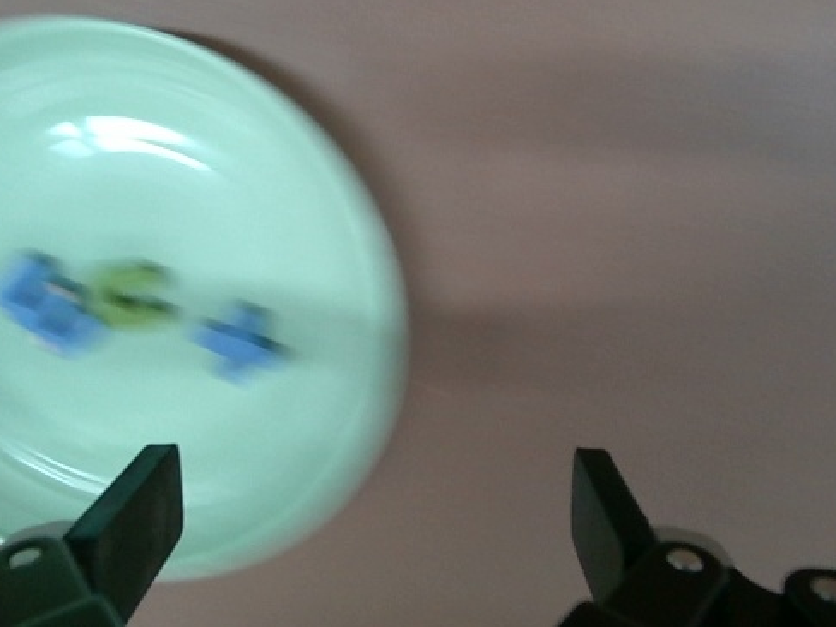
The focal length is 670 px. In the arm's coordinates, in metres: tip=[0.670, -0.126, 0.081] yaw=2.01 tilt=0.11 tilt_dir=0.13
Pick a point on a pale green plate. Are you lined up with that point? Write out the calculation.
Pale green plate: pixel (88, 141)
Spot straight below the gripper: (397, 357)
Offset right in the picture ~ -0.106 m
Offset up in the picture ~ 0.082 m
Picture right, in the arm's axes = (cos(yaw), sin(yaw)) = (cos(2.01), sin(2.01)) = (-0.425, 0.905)
Picture up, in the arm's axes = (-sin(yaw), cos(yaw)) = (-0.905, -0.425)
Move = offset right * picture right + offset up * picture up = -0.106 * (-0.425, 0.905) + 0.082 * (-0.905, -0.425) = (-0.029, -0.131) m
Goal = tip + move = (0.670, -0.126) + (-0.029, -0.131) = (0.641, -0.257) m
Length of the move = sqrt((-0.029)**2 + (-0.131)**2) = 0.134 m
Lined up (within 0.02 m)? 0.134 >= 0.02, so no
